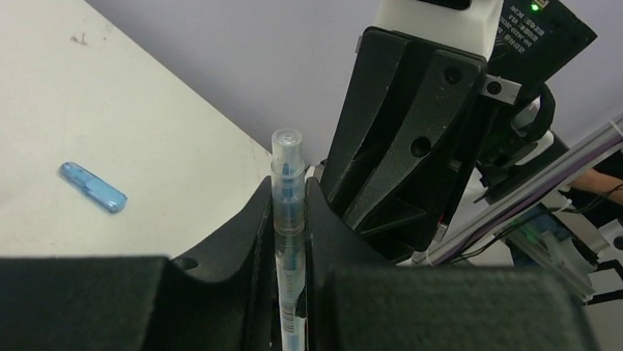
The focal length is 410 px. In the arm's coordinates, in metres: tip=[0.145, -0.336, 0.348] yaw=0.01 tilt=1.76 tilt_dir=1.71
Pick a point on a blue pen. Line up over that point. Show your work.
Blue pen: at (102, 192)
Where the gripper would land: below the image
Offset right in the image ~ -0.063 m
Offset up in the image ~ 0.253 m
Image right, in the arm's axes = (cos(yaw), sin(yaw)) = (cos(0.01), sin(0.01)) = (1.000, 0.010)
Image up, in the arm's axes = (-sin(yaw), cos(yaw)) = (-0.010, 1.000)
Move = offset right * image right + offset up * image up = -0.063 * (1.000, 0.010) + 0.253 * (-0.010, 1.000) = (-0.066, 0.252) m
Goal = tip + move = (0.145, -0.336) + (-0.066, 0.252) = (0.079, -0.084) m
Distance to move = sqrt((-0.066)**2 + 0.252**2) = 0.260 m
Lined up to begin with (within 0.02 m)? 0.260 >= 0.02, so no
